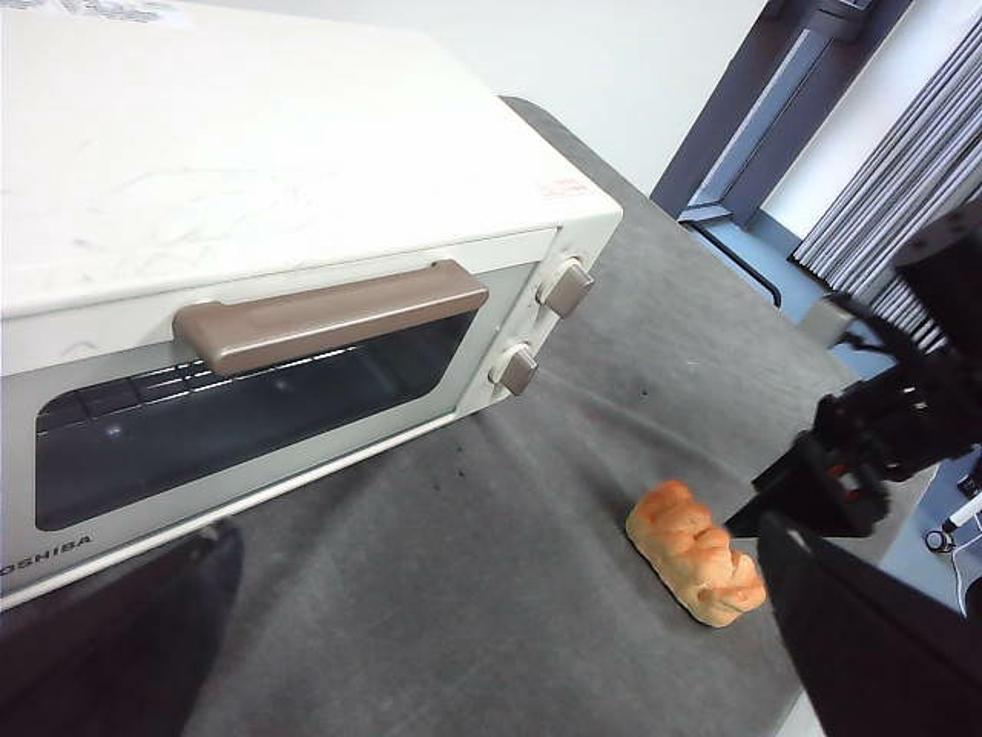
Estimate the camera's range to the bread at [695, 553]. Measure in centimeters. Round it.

approx. 48 cm

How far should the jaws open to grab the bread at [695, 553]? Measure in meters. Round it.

approx. 0.06 m

